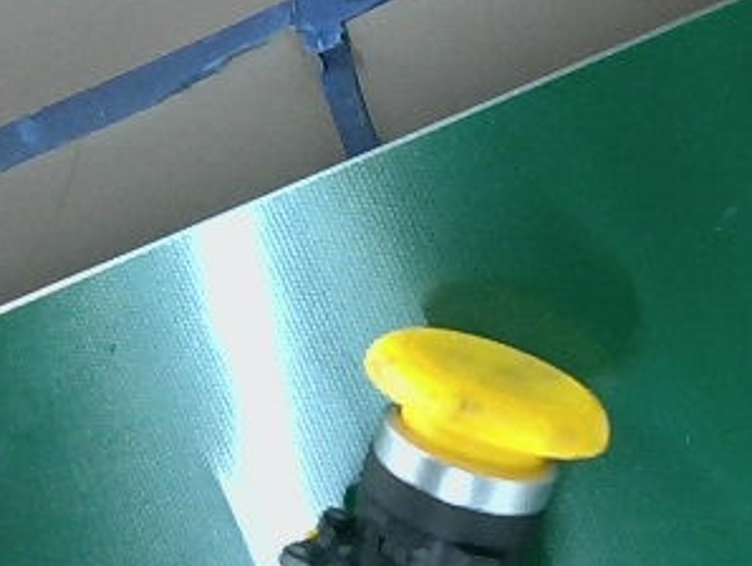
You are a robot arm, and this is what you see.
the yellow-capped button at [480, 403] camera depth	7.2 inches.
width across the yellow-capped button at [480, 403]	0.8 inches.
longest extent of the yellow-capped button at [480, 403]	1.6 inches.
